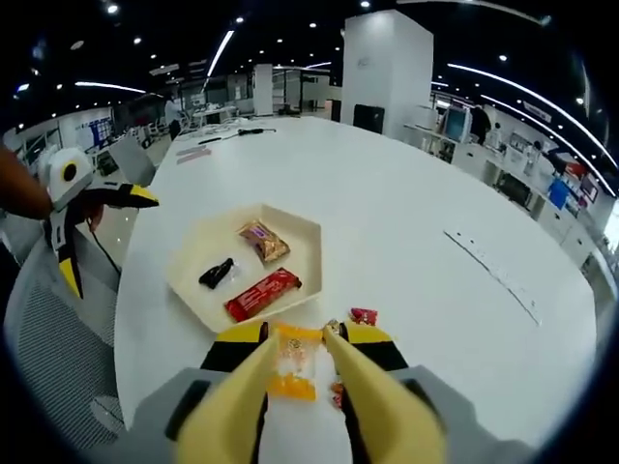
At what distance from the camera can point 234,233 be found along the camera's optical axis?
0.31 metres

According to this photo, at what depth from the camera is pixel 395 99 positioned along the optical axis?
6.861 feet

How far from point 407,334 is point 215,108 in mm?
6161

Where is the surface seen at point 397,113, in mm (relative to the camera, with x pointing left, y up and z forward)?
(-1259, 1662, 2232)

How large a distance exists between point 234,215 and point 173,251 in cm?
12.2

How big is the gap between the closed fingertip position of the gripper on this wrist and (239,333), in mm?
60

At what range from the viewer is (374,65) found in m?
1.99

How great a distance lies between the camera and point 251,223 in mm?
303

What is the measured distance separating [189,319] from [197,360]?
5.4cm

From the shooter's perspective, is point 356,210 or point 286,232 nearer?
point 286,232

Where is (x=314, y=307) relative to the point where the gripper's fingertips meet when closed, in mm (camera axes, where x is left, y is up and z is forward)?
(1, -28, 94)

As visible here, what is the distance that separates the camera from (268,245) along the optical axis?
10.56 inches

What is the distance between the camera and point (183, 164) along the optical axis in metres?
0.63

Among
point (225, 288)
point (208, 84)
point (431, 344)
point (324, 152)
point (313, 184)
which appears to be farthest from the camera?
point (208, 84)

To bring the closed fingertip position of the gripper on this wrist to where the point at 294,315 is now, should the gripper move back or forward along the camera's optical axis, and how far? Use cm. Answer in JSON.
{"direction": "forward", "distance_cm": 8.5}

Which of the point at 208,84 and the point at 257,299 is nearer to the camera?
the point at 257,299

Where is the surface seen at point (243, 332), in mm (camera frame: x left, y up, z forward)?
(31, -48, 89)

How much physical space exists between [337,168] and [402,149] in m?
0.51

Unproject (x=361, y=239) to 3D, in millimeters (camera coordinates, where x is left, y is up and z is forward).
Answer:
(-88, -7, 318)

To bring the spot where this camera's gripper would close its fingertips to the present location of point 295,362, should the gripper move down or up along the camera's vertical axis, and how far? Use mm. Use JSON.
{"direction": "down", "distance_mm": 60}

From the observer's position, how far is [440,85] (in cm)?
383.9

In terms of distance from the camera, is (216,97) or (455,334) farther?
(216,97)

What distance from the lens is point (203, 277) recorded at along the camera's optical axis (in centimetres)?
23.0

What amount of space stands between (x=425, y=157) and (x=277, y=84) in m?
6.34

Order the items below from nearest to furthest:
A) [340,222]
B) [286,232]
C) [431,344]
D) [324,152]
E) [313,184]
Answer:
1. [431,344]
2. [286,232]
3. [340,222]
4. [313,184]
5. [324,152]

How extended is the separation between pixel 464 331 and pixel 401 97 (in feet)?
9.82

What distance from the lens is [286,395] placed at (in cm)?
13.4
